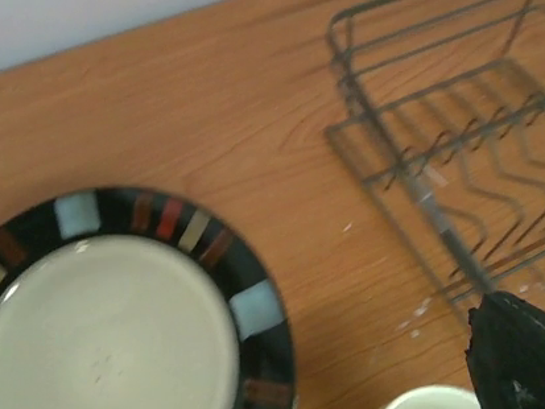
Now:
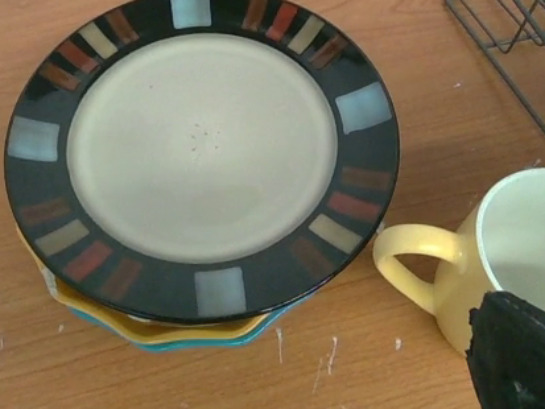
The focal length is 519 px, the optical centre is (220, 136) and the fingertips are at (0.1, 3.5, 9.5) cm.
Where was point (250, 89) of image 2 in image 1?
[147, 296]
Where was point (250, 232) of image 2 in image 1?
out of view
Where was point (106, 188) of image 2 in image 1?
out of view
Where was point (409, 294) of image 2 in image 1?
out of view
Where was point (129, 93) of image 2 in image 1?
[25, 320]
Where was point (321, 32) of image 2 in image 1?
[207, 228]
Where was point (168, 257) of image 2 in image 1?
out of view
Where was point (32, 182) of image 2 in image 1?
out of view
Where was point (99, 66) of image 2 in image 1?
out of view
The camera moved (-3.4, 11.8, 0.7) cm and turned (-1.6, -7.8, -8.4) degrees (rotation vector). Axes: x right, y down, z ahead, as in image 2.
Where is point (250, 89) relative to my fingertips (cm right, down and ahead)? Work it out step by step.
Same point in image 1: (147, 296)
Lens distortion: small
With the camera's turn undone = (147, 296) rotated by (1.6, 7.8, 8.4) degrees = (197, 271)
Disparity in y = 271 − 89 = 182 px
Pixels from centre = 271 − 136 = 135 px
Depth = (focal length × move down − pixels from centre × move ahead) ÷ disparity = (519 × 11.8 − 135 × 0.7) ÷ 182 = (6124.2 − 94.5) ÷ 182 = 6029.7 ÷ 182 = 33.1 cm
Right of the camera = (x − centre x) × depth ÷ focal length = (250 − 220) × 33.1 ÷ 519 = 1.9 cm
Down from the camera = (y − centre y) × depth ÷ focal length = (89 − 136) × 33.1 ÷ 519 = -3.0 cm
From the fingertips = (right, down, depth) − fingertips = (1.9, -3.0, 33.1) − (0.1, 3.5, 9.5) = (1.8, -6.5, 23.6) cm
Would the fingertips close on that exact spot? no
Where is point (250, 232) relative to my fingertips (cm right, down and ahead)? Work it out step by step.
Same point in image 1: out of view, so can't triangulate
Depth ≈ 27.7 cm
Right of the camera = (x − centre x) × depth ÷ focal length = (250 − 220) × 27.7 ÷ 519 = 1.6 cm
Down from the camera = (y − centre y) × depth ÷ focal length = (232 − 136) × 27.7 ÷ 519 = 5.1 cm
From the fingertips = (right, down, depth) − fingertips = (1.6, 5.1, 27.7) − (0.1, 3.5, 9.5) = (1.5, 1.6, 18.2) cm
Would the fingertips close on that exact spot? no
